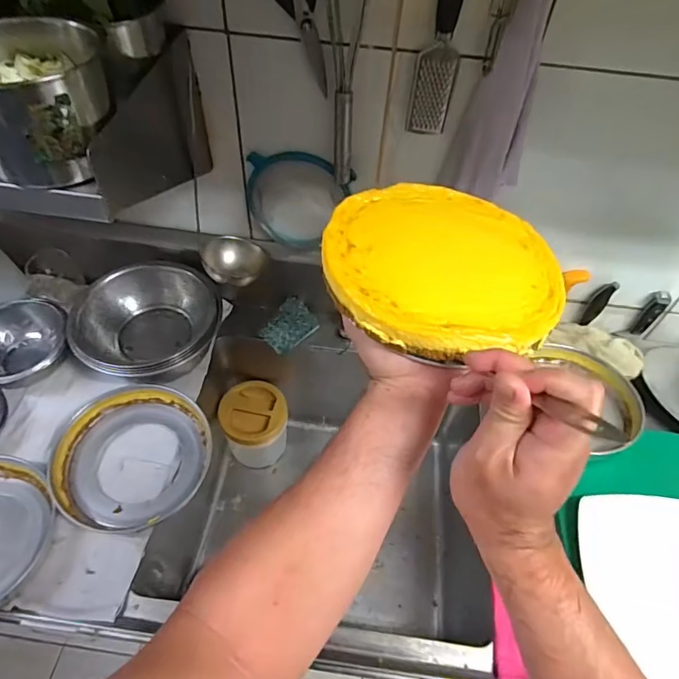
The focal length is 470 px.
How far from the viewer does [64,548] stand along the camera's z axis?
0.68 m

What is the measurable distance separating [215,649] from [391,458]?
0.17 m

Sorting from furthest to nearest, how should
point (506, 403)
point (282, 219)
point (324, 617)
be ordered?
point (282, 219), point (324, 617), point (506, 403)

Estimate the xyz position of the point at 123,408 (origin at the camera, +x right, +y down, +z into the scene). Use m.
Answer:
(-0.368, 0.117, 0.809)

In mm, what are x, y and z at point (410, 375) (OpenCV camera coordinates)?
(57, 29, 378)

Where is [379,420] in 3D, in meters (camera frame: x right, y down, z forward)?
(0.031, 0.062, 0.367)

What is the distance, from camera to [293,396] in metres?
1.12

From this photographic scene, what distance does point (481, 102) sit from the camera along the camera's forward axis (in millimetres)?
631

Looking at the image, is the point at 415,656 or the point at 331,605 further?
the point at 415,656

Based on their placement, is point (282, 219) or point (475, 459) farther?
point (282, 219)

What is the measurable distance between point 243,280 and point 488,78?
48.4 cm

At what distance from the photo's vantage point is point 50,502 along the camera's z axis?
69.1cm

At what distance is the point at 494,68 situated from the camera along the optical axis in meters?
0.60

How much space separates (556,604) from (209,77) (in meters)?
0.77

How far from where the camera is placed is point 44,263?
0.92 metres

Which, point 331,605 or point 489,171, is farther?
point 489,171

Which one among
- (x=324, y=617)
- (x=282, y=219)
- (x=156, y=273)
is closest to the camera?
(x=324, y=617)

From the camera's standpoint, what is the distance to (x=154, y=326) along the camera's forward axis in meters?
0.89

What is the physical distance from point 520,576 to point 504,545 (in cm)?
2.2

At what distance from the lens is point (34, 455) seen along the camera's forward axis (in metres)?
0.78

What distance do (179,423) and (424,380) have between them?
1.831ft

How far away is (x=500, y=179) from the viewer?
0.70m

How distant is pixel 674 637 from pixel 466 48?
87.9 centimetres
